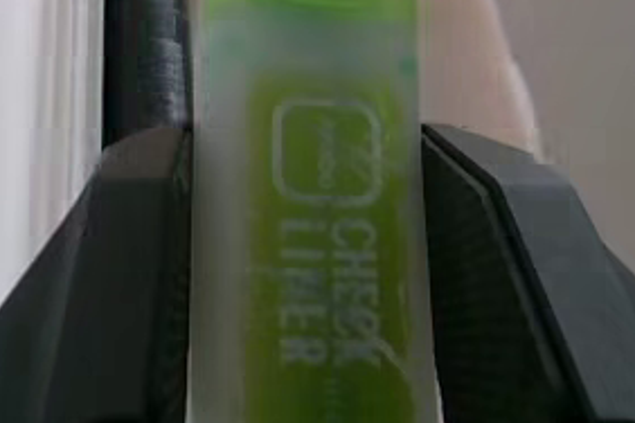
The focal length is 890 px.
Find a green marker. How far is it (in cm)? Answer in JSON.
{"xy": [311, 230], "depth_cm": 8.2}
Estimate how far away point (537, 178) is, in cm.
8.1
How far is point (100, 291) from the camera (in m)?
0.067
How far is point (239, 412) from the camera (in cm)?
8.1
